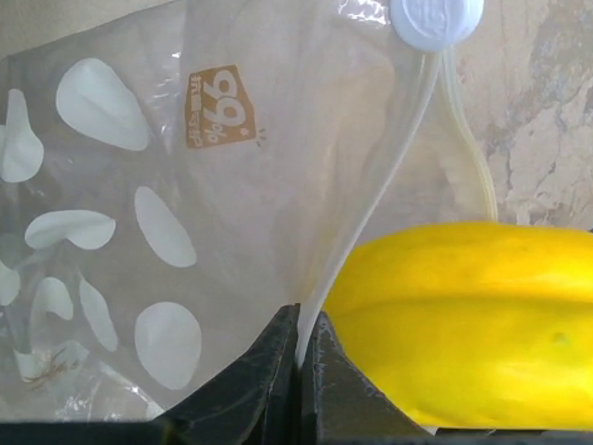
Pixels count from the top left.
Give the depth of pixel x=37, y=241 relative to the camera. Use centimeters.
30.1
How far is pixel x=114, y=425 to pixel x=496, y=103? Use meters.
0.390
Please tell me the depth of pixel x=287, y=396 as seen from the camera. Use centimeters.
9.2
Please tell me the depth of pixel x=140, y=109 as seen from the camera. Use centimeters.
30.0
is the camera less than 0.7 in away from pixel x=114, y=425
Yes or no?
No.
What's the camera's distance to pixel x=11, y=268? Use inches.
11.9
